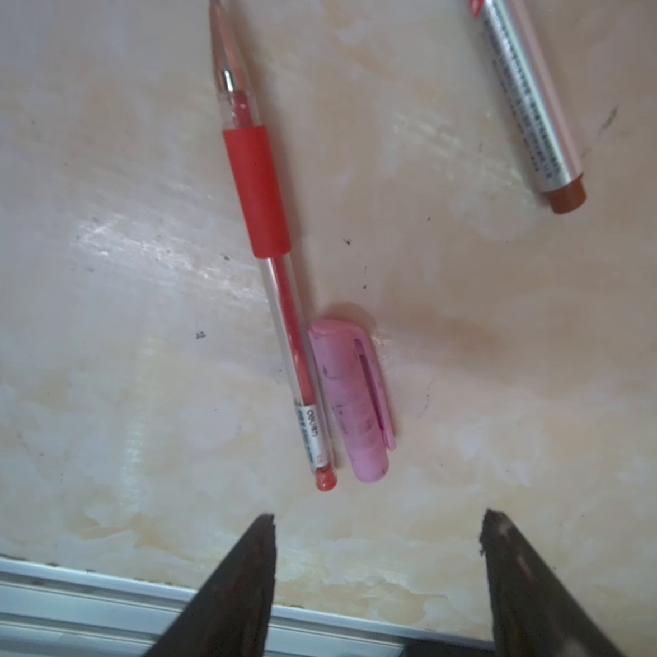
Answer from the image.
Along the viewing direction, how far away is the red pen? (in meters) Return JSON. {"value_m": 0.097}
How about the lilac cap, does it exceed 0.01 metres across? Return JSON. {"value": true}
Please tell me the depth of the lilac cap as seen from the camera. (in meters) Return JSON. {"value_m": 0.120}
